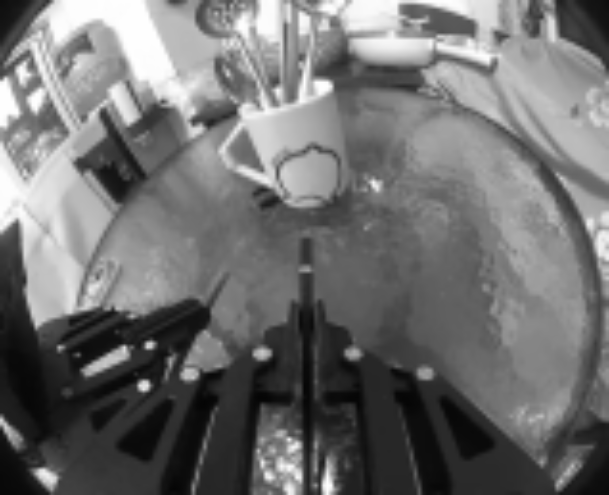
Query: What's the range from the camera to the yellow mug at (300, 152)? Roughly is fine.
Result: ~7 inches
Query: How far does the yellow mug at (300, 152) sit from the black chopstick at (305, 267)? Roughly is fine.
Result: ~4 inches
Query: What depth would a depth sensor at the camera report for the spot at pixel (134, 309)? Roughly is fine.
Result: ~8 inches
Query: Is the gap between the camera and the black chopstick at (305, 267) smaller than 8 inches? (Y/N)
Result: Y
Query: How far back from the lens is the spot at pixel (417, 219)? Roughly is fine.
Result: ~7 inches
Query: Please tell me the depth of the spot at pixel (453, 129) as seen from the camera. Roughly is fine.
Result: ~10 inches
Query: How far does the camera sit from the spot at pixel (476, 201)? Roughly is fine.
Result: ~7 inches
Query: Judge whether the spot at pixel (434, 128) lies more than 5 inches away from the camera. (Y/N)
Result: Y
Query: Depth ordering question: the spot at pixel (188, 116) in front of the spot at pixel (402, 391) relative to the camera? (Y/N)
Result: N
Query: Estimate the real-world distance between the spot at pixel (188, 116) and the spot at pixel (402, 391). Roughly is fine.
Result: ~40 inches
